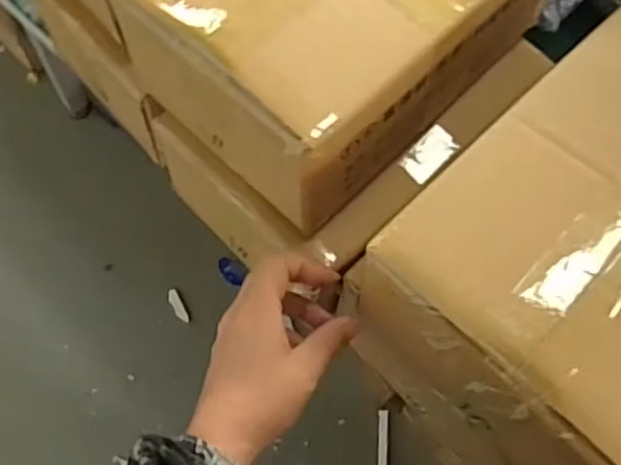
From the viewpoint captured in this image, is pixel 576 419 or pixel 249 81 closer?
pixel 576 419

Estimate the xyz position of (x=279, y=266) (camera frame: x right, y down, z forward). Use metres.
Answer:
(-0.018, 0.019, 0.384)

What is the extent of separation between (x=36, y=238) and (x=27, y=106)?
412mm

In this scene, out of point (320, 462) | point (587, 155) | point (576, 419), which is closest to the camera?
point (576, 419)

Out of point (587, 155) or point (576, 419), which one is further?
point (587, 155)

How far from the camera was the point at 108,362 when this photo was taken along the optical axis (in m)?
2.190

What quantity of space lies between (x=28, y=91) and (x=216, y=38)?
180.9 cm

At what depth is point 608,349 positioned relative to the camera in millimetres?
293

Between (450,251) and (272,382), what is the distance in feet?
0.393

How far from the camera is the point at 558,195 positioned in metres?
0.328

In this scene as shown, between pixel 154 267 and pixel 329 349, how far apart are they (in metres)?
1.938

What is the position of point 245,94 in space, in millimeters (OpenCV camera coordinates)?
(-35, -74, 351)

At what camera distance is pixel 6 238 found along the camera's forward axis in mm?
2032

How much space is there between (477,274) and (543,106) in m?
0.103

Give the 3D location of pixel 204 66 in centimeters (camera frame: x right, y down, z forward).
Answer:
(-5.9, -9.3, 36.2)

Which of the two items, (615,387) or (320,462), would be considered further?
(320,462)

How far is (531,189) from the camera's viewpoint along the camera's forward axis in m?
0.331

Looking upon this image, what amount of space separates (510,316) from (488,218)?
5.1cm

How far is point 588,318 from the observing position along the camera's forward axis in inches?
11.72

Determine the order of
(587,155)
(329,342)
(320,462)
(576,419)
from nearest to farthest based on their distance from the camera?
(576,419) < (587,155) < (329,342) < (320,462)

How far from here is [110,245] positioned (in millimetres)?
2202

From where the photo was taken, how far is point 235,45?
1.163 ft

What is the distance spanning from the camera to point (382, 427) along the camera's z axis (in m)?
1.201
